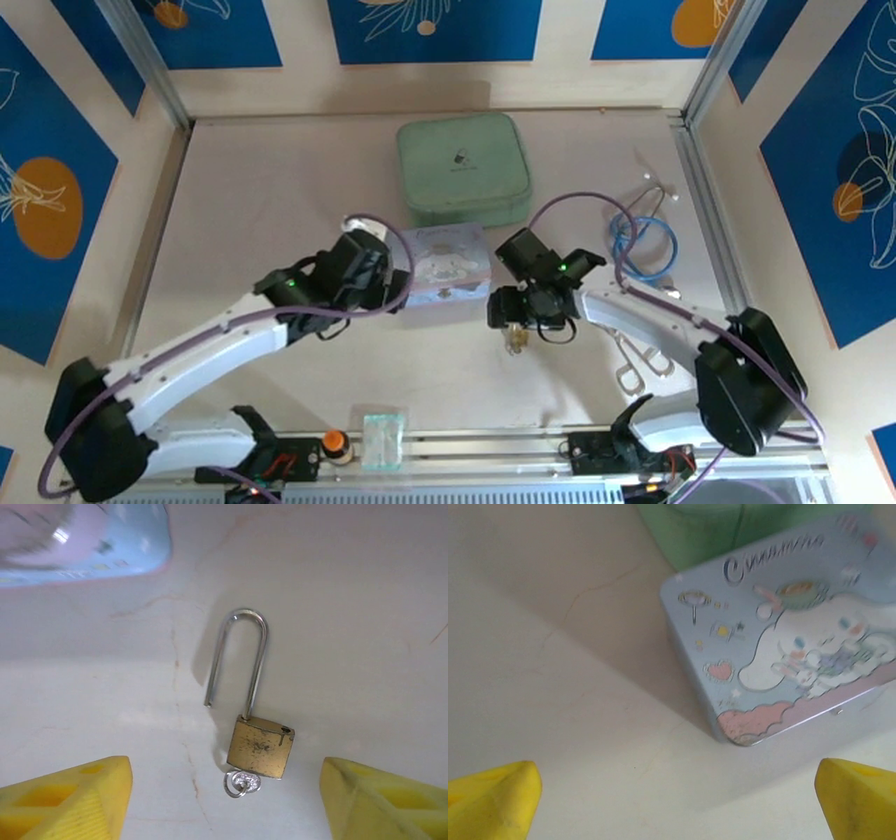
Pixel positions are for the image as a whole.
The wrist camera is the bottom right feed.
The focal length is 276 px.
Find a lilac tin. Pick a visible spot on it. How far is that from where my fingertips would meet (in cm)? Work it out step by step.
Where the fingertips would meet: at (677, 773), depth ≈ 9.4 cm
Lilac tin: at (784, 637), depth ≈ 18.2 cm
Forward = object depth - fingertip depth = 18.2 - 9.4 = 8.8 cm
Right of the fingertips ≈ 7.3 cm
Down from the fingertips ≈ -5.8 cm
Distance = √(forward² + right² + down²) = √(8.8² + 7.3² + (-5.8)²) = 12.8 cm
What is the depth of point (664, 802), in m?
0.226
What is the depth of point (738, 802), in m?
0.224
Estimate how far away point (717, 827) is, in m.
0.219
